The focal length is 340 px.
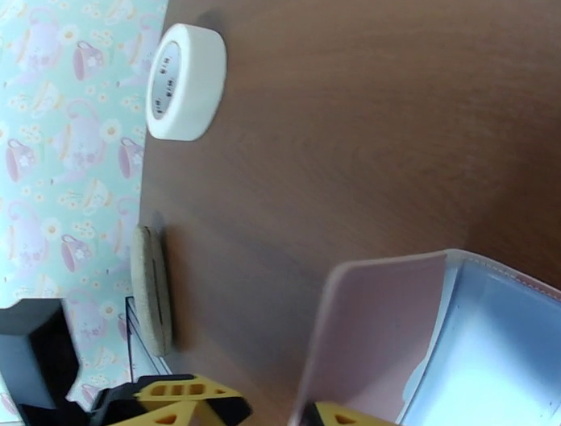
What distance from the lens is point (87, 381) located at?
1.736 ft

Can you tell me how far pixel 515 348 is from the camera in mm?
101

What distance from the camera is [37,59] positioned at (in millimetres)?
370

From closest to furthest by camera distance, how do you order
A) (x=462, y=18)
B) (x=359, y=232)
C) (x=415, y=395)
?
(x=462, y=18) < (x=415, y=395) < (x=359, y=232)

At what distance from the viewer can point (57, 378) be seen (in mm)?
112

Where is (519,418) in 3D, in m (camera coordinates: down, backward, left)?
(0.082, -0.092, -0.102)

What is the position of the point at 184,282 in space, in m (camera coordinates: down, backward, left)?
(0.072, -0.343, 0.100)

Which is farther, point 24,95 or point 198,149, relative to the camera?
point 24,95

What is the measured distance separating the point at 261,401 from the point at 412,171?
20.7cm

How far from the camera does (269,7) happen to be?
0.728ft

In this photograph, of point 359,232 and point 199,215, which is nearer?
point 359,232

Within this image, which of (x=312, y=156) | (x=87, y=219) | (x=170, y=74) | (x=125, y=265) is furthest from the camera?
(x=125, y=265)

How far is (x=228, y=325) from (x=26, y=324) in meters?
0.189

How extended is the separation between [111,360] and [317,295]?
0.558 metres

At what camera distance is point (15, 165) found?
39.2cm

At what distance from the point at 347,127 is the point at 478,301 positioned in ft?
0.353

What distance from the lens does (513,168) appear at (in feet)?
0.349

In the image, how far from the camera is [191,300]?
333 mm

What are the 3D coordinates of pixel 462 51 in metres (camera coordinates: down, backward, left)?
(-0.072, -0.118, -0.080)

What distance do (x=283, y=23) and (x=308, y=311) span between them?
0.193 meters

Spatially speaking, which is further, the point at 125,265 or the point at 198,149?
the point at 125,265

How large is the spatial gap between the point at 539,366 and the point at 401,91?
0.135 metres

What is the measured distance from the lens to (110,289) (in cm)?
53.3
